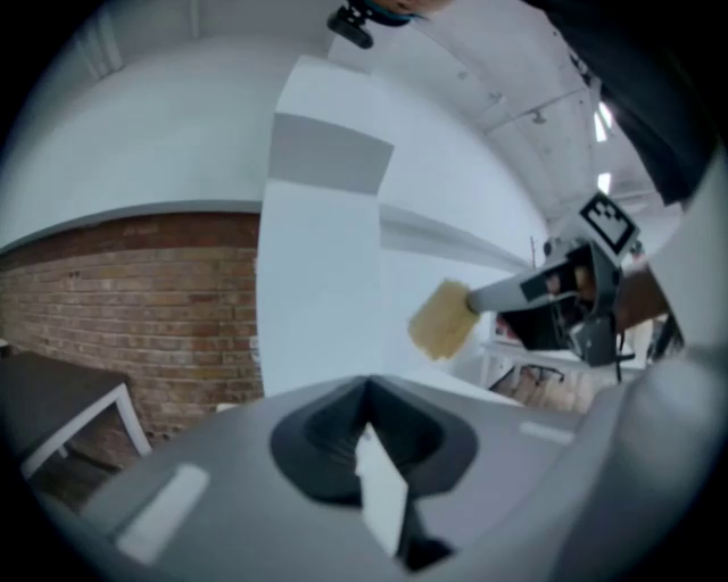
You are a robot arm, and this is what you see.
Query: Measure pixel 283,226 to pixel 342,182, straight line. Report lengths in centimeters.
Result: 26.0 cm
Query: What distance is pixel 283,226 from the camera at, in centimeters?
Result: 50.0 cm
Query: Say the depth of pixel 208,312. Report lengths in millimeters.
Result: 526 mm
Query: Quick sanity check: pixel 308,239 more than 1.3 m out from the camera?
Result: Nope
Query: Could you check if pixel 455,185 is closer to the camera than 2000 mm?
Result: Yep
